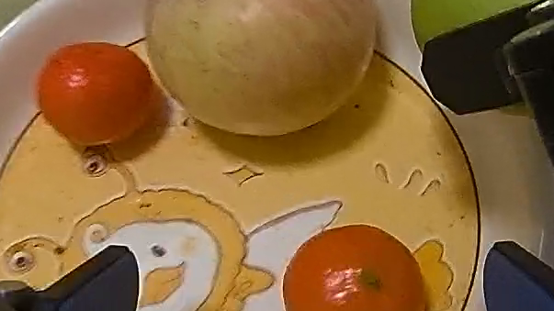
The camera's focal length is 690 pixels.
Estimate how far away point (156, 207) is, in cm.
21.4
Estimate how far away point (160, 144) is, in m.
0.228
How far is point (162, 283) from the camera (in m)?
0.198
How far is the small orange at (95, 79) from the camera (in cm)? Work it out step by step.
Actual size: about 3.4 cm
Endpoints: (88, 42), (109, 146)
Size in the image = sqrt((109 - 88)^2 + (146 - 42)^2) = 106 px
Depth = focal length * actual size / size in the image = 690 * 3.4 / 106 = 22.1 cm
